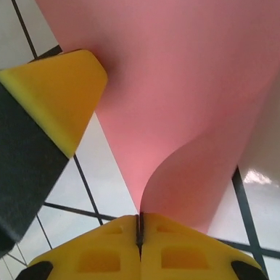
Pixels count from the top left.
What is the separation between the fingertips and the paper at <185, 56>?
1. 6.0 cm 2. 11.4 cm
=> 1
